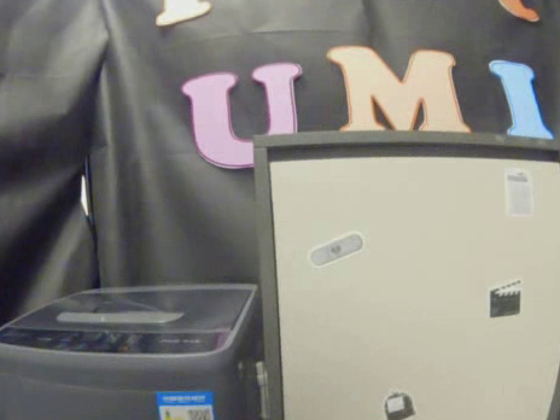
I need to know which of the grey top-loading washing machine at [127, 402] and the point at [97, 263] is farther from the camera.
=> the point at [97, 263]
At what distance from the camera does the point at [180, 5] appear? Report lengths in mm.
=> roughly 765 millimetres
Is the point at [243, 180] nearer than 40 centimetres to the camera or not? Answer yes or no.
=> no
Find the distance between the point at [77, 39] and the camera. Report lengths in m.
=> roughly 0.785 metres
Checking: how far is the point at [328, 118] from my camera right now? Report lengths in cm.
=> roughly 72.3 centimetres
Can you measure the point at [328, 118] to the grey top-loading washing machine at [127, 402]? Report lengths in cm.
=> roughly 62.2 centimetres
